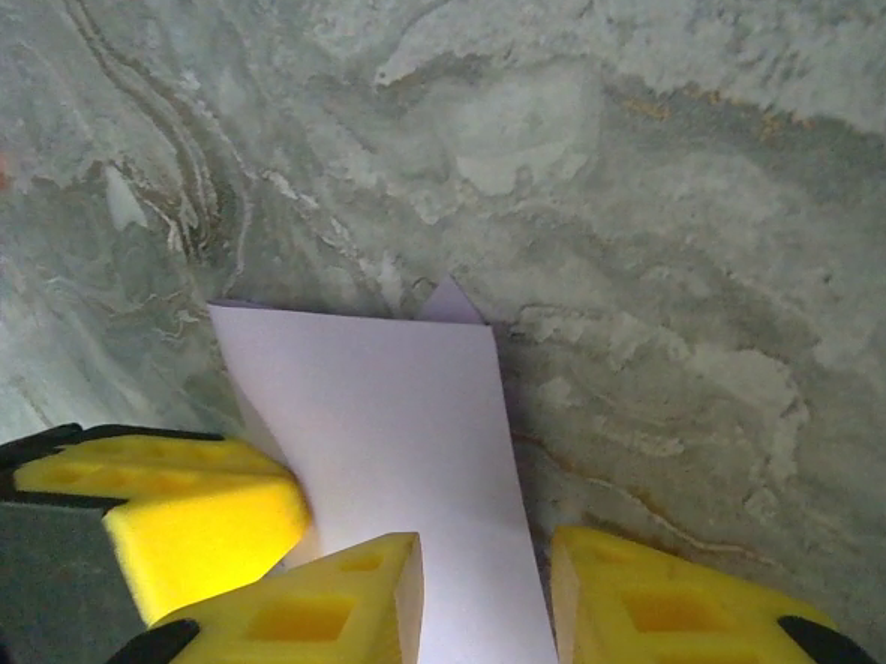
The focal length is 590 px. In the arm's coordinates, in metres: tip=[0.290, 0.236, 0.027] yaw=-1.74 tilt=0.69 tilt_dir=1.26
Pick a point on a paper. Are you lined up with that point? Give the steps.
Paper: at (381, 409)
Where the gripper would land if lowered straight down: (520, 528)
Offset right in the image ≈ -0.031 m
Offset up in the image ≈ 0.014 m
Image right, in the arm's axes = (cos(yaw), sin(yaw)) = (cos(-1.74), sin(-1.74)) = (-0.168, -0.986)
Image up, in the arm's axes = (-sin(yaw), cos(yaw)) = (0.986, -0.168)
Move = offset right × image right + offset up × image up = -0.031 × (-0.168, -0.986) + 0.014 × (0.986, -0.168) = (0.019, 0.028) m
Target = tip + move = (0.290, 0.236) + (0.019, 0.028) = (0.309, 0.264) m
Distance to move = √(0.019² + 0.028²) = 0.034 m
Lined up (within 0.02 m)? 0.034 ≥ 0.02, so no
